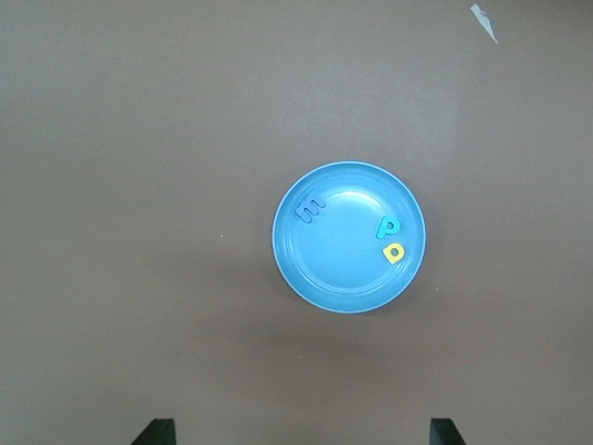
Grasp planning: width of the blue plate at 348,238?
19.7 cm
